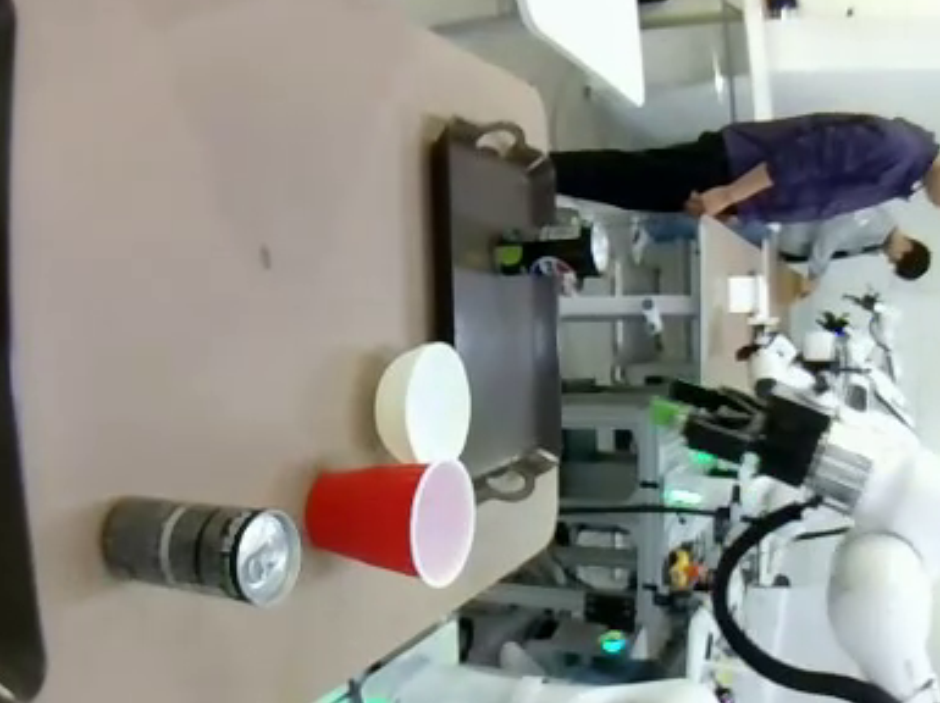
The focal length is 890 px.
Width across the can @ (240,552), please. approx. 5.1 cm
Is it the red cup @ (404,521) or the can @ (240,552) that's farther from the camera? the red cup
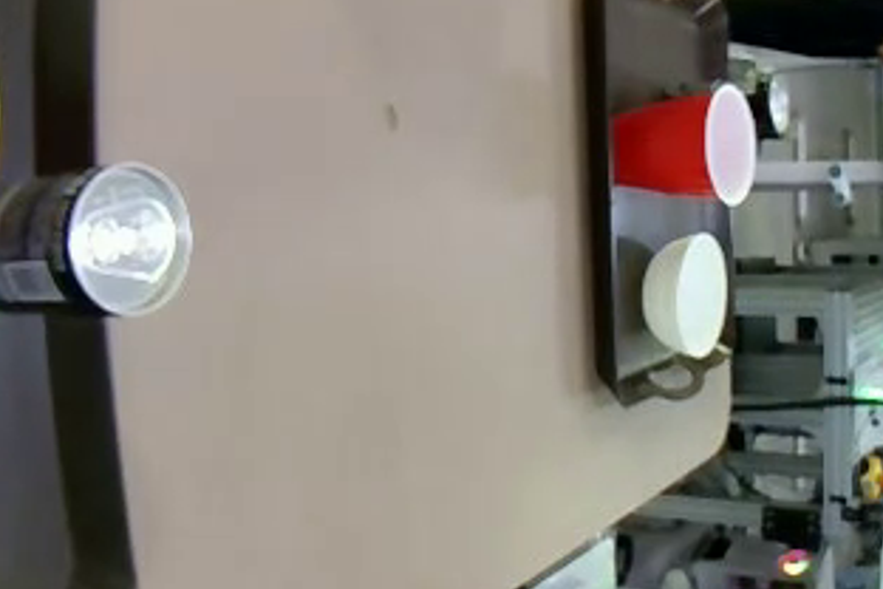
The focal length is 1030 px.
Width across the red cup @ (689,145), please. approx. 9.2 cm
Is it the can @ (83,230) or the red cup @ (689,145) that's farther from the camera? the red cup
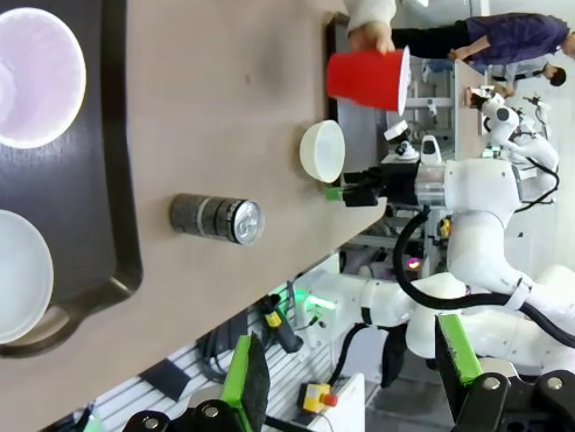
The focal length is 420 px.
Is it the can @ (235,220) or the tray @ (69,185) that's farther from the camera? the can
